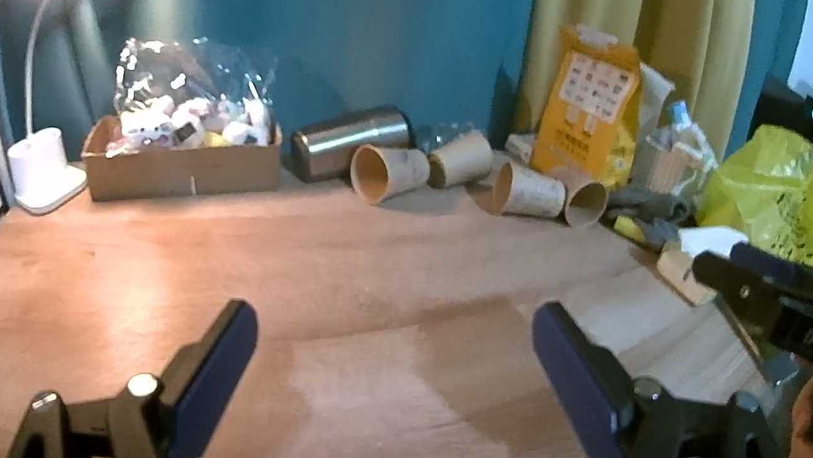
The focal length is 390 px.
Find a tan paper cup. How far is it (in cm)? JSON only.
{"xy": [381, 172], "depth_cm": 49.2}
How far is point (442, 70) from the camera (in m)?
0.595
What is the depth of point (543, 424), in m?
0.247
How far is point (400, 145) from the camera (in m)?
0.539
